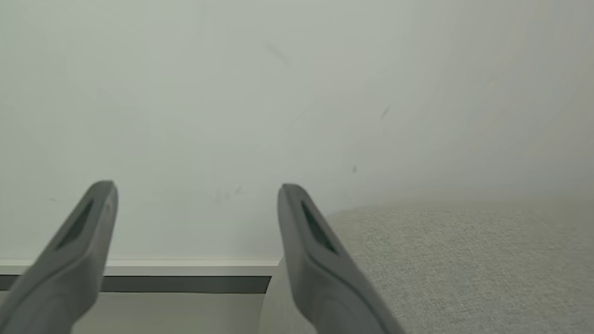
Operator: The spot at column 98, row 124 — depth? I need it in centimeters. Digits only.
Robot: 56.3
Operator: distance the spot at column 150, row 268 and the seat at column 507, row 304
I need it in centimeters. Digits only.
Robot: 55.8
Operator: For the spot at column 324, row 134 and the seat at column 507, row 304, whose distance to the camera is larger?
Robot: spot at column 324, row 134
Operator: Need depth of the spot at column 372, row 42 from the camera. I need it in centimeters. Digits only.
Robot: 58.9
